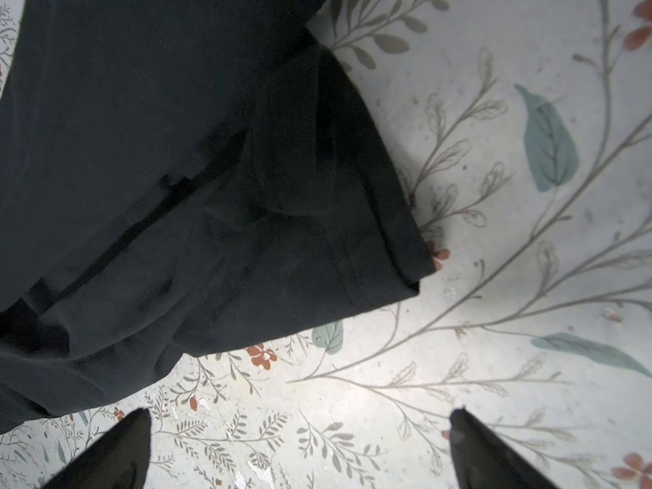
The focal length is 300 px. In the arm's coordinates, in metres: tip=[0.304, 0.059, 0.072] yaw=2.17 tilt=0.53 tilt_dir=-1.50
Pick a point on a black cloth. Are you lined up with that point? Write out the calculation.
Black cloth: pixel (168, 209)
Going straight down, the gripper lands at: (354, 339)
Gap right in the image: about -0.093 m
Gap up in the image: about 0.059 m
Image right, in the arm's axes = (cos(yaw), sin(yaw)) = (cos(2.17), sin(2.17)) = (-0.564, 0.826)
Image up, in the arm's axes = (-sin(yaw), cos(yaw)) = (-0.826, -0.564)
Move = gap right * image right + gap up * image up = -0.093 * (-0.564, 0.826) + 0.059 * (-0.826, -0.564) = (0.004, -0.110) m
New position = tip + move = (0.304, 0.059) + (0.004, -0.110) = (0.308, -0.051) m
Distance to move = sqrt(0.004^2 + (-0.110)^2) = 0.110 m
Lined up (within 0.02 m)? 0.110 >= 0.02, so no
